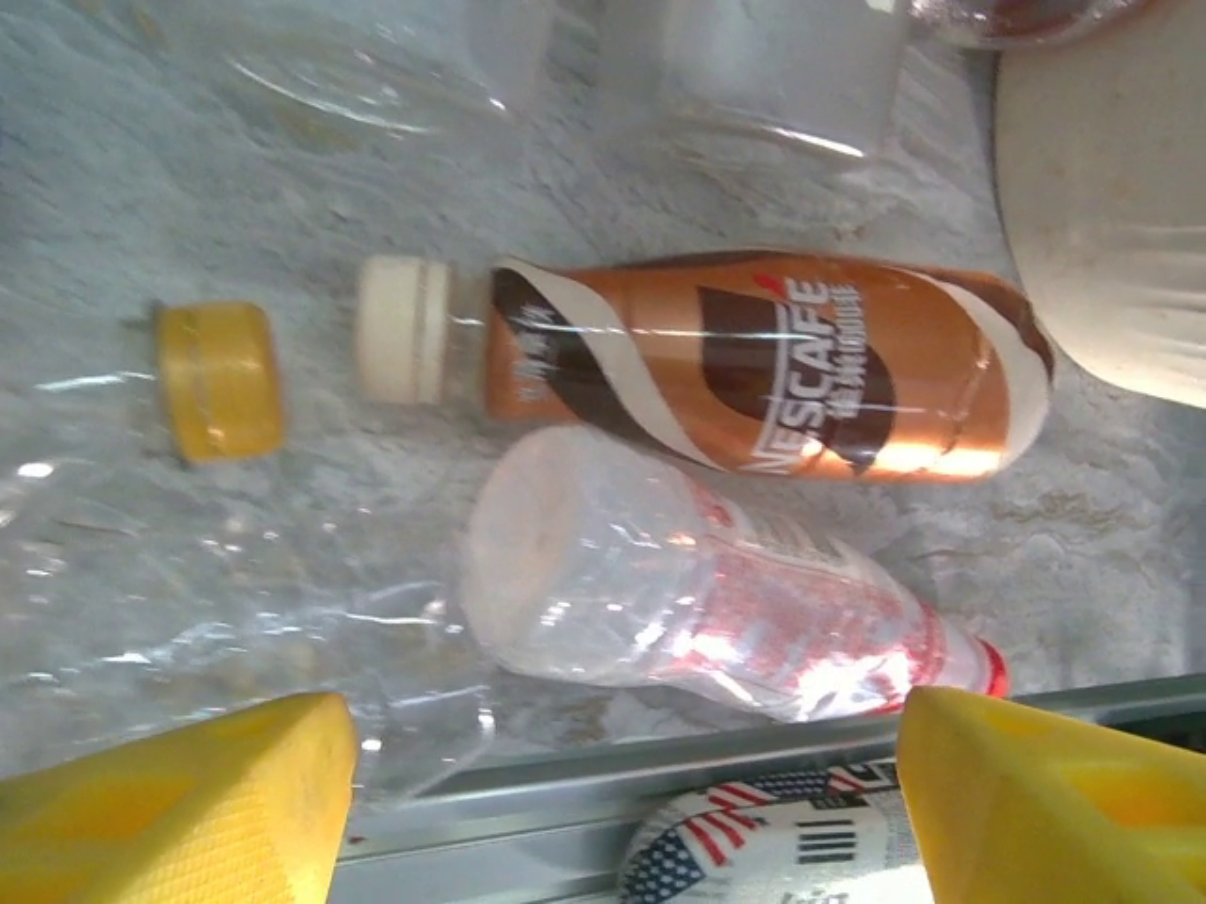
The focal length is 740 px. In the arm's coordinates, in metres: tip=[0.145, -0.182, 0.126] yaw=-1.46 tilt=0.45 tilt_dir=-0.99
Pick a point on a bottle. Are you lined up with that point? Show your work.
Bottle: pixel (750, 362)
Going straight down, the gripper lands at: (478, 530)
Error right in the image: about 0.057 m
Error up in the image: about 0.037 m
Image right, in the arm's axes = (cos(yaw), sin(yaw)) = (cos(-1.46), sin(-1.46)) = (0.111, -0.994)
Image up, in the arm's axes = (-sin(yaw), cos(yaw)) = (0.994, 0.111)
Move = error right * image right + error up * image up = 0.057 * (0.111, -0.994) + 0.037 * (0.994, 0.111) = (0.043, -0.053) m
Target = tip + move = (0.145, -0.182) + (0.043, -0.053) = (0.188, -0.235) m
Length of the move = sqrt(0.043^2 + (-0.053)^2) = 0.068 m
Lined up (within 0.02 m)? 0.068 >= 0.02, so no
